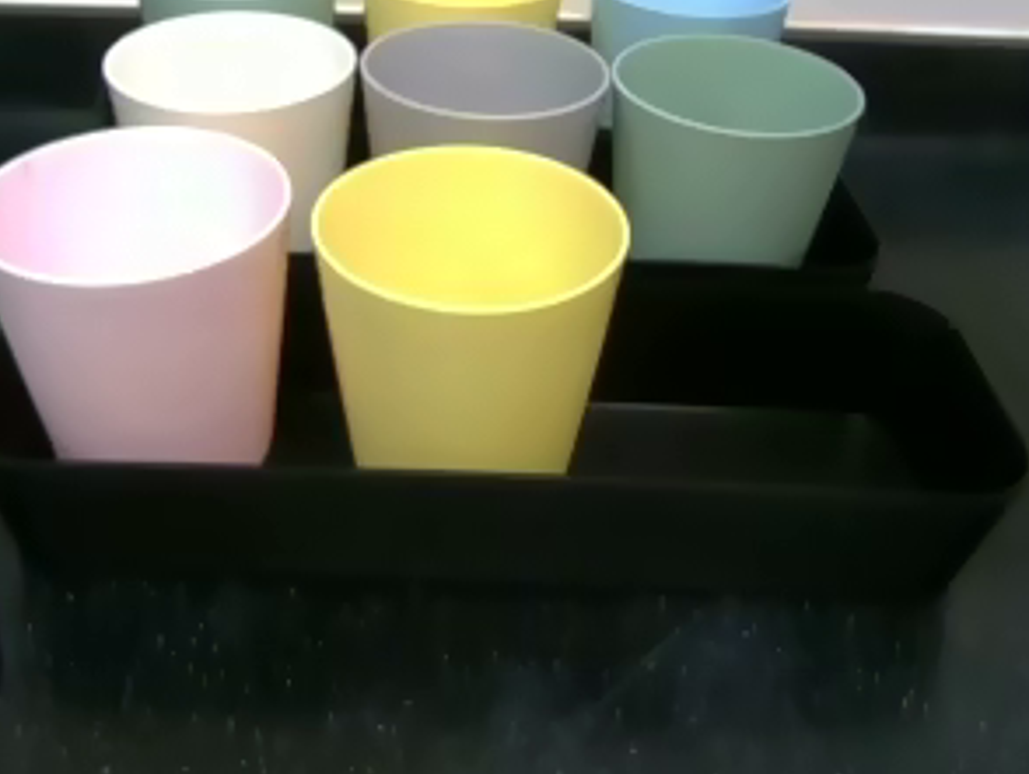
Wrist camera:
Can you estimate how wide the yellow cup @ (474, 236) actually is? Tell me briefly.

Roughly 6.3 cm.

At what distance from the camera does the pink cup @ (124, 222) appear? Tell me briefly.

Close to 30.1 cm.

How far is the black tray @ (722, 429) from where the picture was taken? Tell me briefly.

It's about 34.6 cm away.

